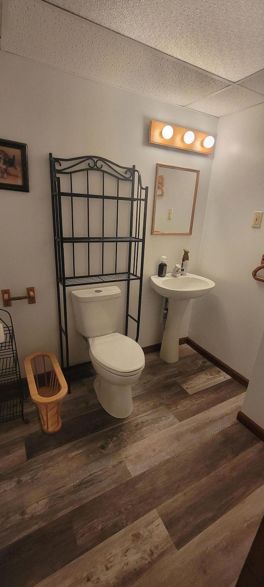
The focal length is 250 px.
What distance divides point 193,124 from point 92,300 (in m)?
1.60

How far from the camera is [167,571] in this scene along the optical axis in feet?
3.35

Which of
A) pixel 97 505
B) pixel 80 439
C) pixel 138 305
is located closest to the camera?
pixel 97 505

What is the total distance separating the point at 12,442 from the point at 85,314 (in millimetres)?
898

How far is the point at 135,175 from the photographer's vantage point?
188cm

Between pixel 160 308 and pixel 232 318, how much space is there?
0.65m

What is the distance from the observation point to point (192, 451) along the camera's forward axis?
59.4 inches

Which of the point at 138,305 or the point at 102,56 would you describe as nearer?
the point at 102,56

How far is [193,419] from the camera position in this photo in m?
1.75

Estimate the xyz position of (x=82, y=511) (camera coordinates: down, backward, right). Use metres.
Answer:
(1.05, -1.20, -0.24)

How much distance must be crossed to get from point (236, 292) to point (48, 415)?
1692mm

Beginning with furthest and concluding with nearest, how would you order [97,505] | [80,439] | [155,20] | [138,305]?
[138,305] > [80,439] > [97,505] > [155,20]

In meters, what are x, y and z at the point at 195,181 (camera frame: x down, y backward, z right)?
(-0.97, -2.14, 0.54)

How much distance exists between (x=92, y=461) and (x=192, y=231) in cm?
191

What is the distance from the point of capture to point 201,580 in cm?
100

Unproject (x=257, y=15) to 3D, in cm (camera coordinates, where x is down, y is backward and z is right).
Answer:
(-109, -97, 49)

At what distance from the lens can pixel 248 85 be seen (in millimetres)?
1505

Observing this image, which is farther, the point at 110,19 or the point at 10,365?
the point at 10,365

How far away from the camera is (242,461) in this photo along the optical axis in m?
1.47

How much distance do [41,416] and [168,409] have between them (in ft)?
2.87

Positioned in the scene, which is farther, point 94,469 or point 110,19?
point 94,469

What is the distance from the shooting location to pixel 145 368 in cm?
227

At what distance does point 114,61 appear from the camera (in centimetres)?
134
